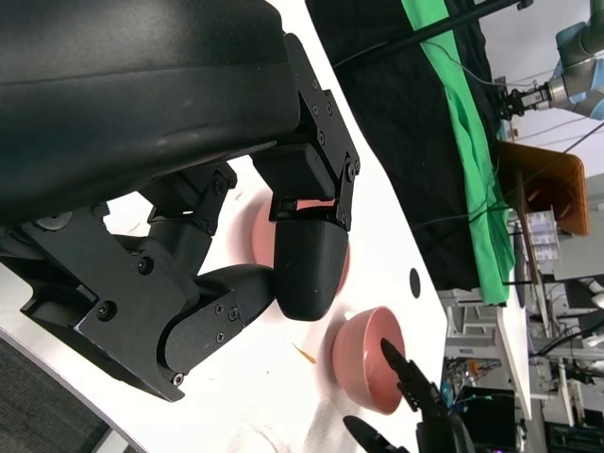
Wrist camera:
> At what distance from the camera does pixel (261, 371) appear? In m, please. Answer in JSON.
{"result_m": 0.338}
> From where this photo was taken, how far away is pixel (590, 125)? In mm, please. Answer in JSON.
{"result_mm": 1598}
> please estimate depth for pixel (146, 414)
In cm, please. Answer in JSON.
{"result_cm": 24.6}
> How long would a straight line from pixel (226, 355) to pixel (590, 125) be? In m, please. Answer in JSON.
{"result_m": 1.902}
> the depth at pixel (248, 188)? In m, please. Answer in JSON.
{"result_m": 0.364}
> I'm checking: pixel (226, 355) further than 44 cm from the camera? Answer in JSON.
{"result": false}
